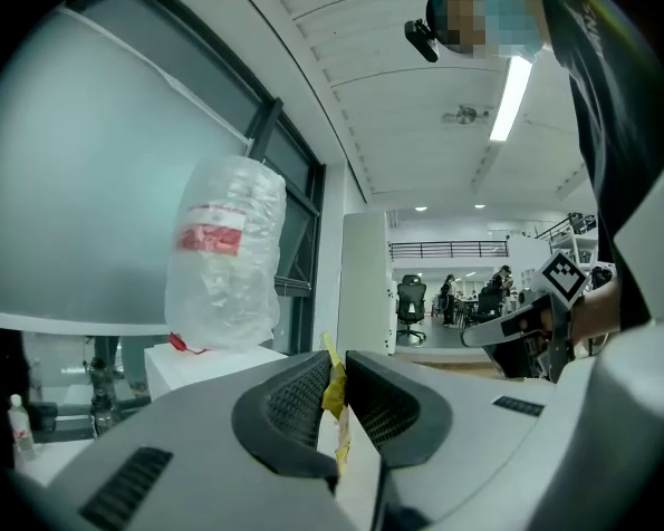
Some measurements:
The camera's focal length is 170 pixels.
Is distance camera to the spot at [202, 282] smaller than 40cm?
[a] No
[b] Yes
[b]
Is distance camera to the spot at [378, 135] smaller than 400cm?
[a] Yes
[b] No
[a]
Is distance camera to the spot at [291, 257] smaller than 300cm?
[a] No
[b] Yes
[b]
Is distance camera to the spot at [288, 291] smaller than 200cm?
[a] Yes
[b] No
[a]
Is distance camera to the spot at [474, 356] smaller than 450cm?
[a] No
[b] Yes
[b]
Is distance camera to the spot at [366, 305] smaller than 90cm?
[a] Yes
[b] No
[b]
